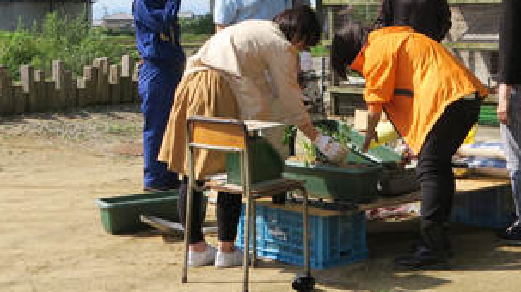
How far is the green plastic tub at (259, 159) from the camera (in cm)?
536.7
